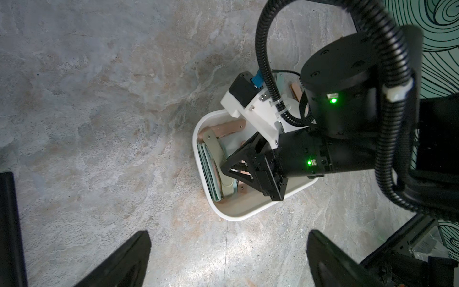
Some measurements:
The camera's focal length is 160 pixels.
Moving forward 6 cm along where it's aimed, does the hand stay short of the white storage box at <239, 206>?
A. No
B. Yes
B
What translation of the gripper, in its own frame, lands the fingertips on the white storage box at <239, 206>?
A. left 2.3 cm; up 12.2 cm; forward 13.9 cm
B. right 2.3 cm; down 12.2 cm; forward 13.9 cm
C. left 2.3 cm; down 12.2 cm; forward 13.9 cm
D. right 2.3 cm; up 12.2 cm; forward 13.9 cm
B
